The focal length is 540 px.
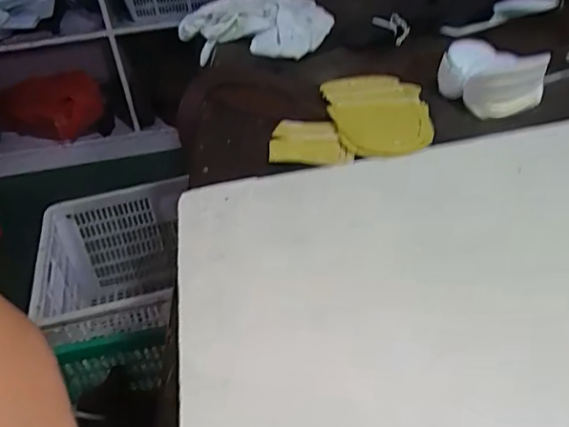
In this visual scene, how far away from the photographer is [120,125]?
2.187 metres

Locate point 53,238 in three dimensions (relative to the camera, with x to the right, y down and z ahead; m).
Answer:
(-0.587, 0.064, 1.362)

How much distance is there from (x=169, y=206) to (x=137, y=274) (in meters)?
0.248

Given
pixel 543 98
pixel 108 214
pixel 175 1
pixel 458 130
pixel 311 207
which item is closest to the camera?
pixel 311 207

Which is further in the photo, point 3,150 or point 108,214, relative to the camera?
point 3,150

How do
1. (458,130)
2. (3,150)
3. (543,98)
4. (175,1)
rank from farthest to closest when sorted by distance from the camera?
1. (3,150)
2. (175,1)
3. (543,98)
4. (458,130)

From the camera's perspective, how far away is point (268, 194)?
47.8 cm

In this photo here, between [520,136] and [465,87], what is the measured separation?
3.27 inches

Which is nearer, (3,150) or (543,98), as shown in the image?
(543,98)

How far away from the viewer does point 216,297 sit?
1.259ft

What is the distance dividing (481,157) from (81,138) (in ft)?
6.314

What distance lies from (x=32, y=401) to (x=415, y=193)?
34.5 cm

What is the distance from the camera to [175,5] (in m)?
2.011

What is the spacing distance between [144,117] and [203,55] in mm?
1374

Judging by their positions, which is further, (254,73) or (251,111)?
(254,73)

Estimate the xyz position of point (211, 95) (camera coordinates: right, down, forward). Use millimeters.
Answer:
(-92, -149, 676)

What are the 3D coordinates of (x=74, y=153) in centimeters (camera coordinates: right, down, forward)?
(-85.3, -24.3, 217.8)

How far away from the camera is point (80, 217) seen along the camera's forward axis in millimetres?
1392

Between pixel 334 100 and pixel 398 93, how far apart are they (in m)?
0.077

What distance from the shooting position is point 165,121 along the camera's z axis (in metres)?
2.174

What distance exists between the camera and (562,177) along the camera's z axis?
1.617 ft

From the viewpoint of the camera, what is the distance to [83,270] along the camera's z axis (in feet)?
4.805

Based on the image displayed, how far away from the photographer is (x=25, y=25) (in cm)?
203.7
